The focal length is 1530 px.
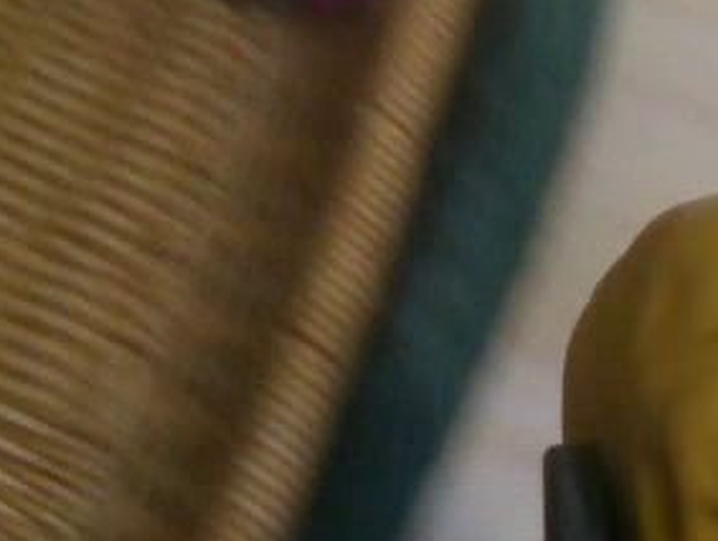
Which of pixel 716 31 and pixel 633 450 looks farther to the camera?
pixel 716 31

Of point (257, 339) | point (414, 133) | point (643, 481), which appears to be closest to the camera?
point (643, 481)

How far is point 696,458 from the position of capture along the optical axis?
0.16 m

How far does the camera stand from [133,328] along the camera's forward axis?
34.0 centimetres

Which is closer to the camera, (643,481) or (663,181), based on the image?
(643,481)

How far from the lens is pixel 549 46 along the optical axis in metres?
0.33

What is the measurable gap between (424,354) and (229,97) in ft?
0.28

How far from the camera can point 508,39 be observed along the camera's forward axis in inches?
12.86

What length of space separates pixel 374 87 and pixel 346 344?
0.167ft

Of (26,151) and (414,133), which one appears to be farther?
(26,151)

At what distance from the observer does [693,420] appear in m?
0.16

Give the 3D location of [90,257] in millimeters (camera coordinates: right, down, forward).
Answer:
(-59, -3, 346)

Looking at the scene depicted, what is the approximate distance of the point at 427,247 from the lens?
12.42 inches

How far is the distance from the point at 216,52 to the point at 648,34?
0.10 metres

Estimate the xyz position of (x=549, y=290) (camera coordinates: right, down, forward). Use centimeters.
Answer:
(4.3, 0.5, 34.7)

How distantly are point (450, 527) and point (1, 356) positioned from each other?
0.337ft

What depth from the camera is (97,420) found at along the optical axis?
0.33m

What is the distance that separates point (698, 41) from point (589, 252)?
0.202ft

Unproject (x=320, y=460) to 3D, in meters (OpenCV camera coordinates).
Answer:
(-0.007, 0.037, 0.300)

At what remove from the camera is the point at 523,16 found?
12.95 inches

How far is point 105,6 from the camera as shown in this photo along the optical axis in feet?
1.20

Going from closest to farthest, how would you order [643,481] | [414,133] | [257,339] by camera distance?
[643,481] < [414,133] < [257,339]

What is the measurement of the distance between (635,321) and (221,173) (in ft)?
0.62
